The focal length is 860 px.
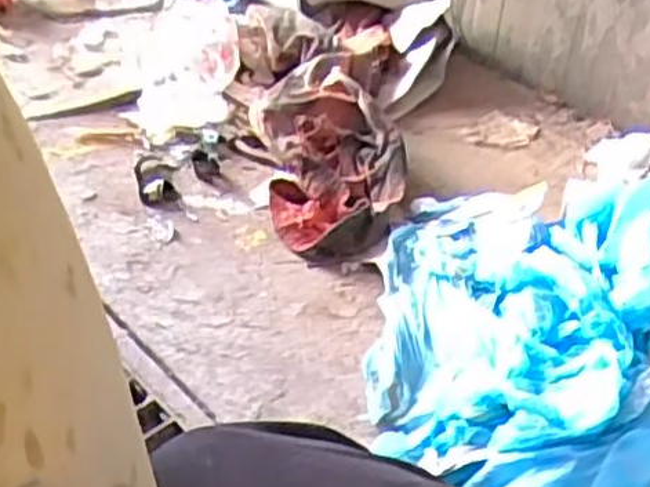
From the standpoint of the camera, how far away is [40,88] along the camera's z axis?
1583 mm

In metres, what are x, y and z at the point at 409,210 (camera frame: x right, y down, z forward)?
(0.122, -0.048, 1.247)

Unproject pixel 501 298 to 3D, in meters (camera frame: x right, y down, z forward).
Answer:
(0.226, 0.070, 1.097)

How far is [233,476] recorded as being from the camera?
50.1 centimetres

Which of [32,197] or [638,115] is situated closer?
[32,197]

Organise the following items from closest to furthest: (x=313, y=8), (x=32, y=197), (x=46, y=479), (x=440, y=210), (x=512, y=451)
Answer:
(x=46, y=479), (x=32, y=197), (x=512, y=451), (x=440, y=210), (x=313, y=8)

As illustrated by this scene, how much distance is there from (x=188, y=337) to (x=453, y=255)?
0.373m

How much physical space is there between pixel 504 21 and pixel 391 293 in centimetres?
61.5

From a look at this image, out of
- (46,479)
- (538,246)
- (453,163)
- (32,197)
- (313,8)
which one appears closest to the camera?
(46,479)

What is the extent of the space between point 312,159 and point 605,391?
0.569 metres

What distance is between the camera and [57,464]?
30.4 centimetres

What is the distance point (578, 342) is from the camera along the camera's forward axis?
1.028 meters

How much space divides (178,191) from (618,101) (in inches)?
29.17

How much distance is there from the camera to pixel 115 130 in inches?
58.61

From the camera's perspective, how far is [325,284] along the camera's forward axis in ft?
3.938

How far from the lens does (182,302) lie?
3.790ft

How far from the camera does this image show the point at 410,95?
1.497 meters

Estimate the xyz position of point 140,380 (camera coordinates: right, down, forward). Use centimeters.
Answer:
(-22.1, 16.3, 103.8)

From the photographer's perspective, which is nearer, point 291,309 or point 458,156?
point 291,309

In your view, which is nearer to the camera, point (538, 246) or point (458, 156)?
point (538, 246)

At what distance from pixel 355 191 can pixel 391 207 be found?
0.058m

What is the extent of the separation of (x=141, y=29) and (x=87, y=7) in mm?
159

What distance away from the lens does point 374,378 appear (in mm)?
1047
